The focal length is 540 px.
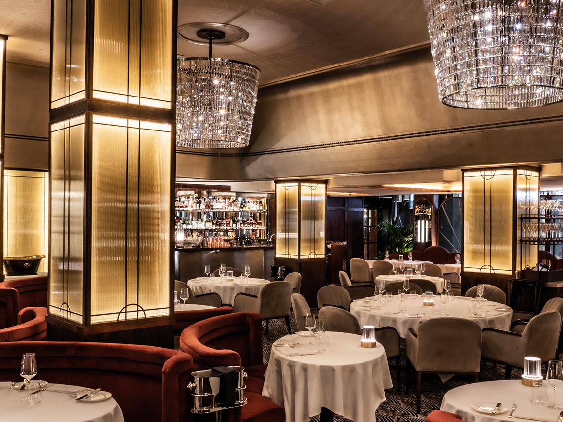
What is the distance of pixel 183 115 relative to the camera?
5.85 metres

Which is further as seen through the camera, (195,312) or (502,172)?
(502,172)

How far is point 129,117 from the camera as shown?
4.12 meters

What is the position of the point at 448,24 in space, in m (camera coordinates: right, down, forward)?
(0.90, -1.01, 2.91)

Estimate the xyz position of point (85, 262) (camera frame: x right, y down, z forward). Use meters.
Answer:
(-1.38, 0.36, 3.87)

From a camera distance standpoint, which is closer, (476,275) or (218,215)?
(476,275)

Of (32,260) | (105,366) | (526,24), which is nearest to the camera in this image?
(526,24)

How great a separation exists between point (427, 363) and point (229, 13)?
4.38m

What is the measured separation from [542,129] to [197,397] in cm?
653

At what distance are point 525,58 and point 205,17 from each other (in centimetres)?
445

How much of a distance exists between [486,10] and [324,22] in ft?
12.9

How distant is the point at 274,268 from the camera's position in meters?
11.9

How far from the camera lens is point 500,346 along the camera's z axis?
18.6 feet

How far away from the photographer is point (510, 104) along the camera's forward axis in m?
3.42

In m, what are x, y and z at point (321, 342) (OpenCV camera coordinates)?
(0.33, 1.09, 4.47)

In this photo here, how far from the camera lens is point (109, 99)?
4045 mm

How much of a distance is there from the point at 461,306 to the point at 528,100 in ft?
13.0

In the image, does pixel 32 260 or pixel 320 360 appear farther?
pixel 32 260

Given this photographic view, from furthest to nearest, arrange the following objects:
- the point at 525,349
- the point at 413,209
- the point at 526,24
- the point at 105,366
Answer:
the point at 413,209 → the point at 525,349 → the point at 105,366 → the point at 526,24

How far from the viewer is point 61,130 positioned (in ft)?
14.0

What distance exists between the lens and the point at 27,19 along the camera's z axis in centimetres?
660

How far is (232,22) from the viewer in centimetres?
653

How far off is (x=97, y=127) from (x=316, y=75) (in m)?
6.20
